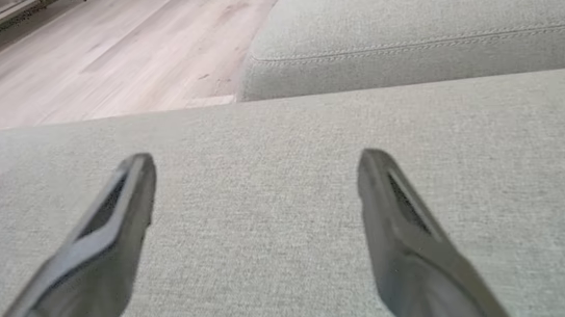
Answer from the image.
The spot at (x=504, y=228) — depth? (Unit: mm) 221 millimetres.
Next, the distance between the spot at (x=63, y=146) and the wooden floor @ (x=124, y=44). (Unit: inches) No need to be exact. 67 inches.
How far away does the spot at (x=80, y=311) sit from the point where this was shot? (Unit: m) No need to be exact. 0.07 metres.
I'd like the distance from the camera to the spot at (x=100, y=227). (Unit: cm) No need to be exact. 9 centimetres.
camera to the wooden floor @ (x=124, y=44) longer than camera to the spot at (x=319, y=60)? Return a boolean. True
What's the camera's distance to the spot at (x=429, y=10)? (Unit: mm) 551 millimetres.
